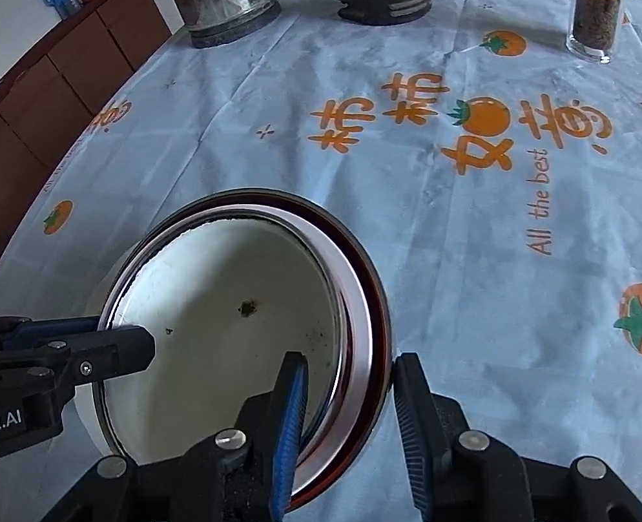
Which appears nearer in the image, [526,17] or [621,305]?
[621,305]

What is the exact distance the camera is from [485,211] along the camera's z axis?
0.269m

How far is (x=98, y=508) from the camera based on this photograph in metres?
0.054

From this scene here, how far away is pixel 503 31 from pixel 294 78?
26.3 centimetres

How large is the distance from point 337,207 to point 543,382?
0.636 ft

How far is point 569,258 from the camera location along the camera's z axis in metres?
0.232

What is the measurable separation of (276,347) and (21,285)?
1.350ft

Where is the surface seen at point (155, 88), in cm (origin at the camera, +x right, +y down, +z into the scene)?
(-25.4, -25.8, 52.2)

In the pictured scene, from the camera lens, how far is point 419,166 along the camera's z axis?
0.305 meters

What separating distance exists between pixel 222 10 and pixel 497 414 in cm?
61.7

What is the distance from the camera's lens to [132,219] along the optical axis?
0.371 m

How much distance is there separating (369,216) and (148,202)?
23.2cm

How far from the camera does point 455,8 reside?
44.1cm

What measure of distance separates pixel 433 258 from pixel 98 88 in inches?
89.92

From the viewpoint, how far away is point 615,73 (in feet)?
1.019

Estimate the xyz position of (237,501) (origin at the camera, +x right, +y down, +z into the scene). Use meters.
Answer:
(-0.016, 0.045, 0.064)

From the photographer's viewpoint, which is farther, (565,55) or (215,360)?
(565,55)

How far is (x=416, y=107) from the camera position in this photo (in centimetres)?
34.2

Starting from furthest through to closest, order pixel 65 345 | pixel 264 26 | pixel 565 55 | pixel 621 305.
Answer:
pixel 264 26 > pixel 565 55 > pixel 621 305 > pixel 65 345

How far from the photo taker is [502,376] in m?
0.209

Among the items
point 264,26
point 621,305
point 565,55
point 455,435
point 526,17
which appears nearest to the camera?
point 455,435

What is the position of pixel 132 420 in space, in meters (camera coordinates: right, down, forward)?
(-0.077, 0.064, 0.138)
